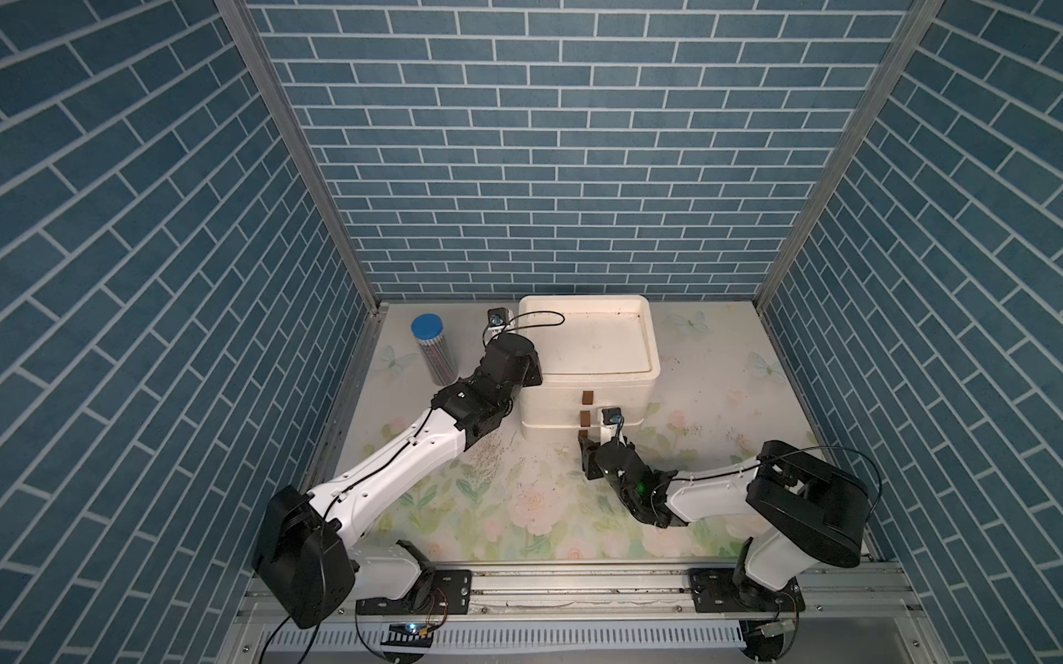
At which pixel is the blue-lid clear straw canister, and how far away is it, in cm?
(428, 327), 90.3 cm
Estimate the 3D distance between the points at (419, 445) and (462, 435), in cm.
5.5
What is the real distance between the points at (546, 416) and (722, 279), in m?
0.716
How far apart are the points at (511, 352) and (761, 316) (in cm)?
101.0
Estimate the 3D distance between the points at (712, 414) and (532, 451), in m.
0.450
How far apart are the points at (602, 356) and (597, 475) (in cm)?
23.7
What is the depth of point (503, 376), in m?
0.582
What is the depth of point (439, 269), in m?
1.186
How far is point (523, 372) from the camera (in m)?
0.608
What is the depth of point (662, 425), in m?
0.981
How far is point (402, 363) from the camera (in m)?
1.096
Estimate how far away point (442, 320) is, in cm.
92.0
